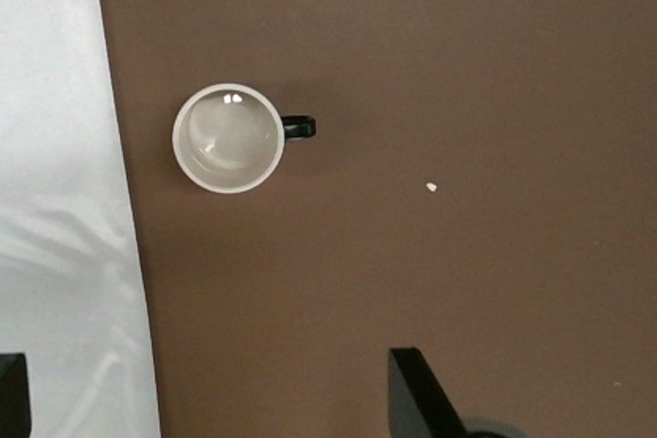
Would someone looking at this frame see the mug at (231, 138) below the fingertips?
no

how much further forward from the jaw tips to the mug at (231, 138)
449 mm

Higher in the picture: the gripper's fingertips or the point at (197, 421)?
the gripper's fingertips

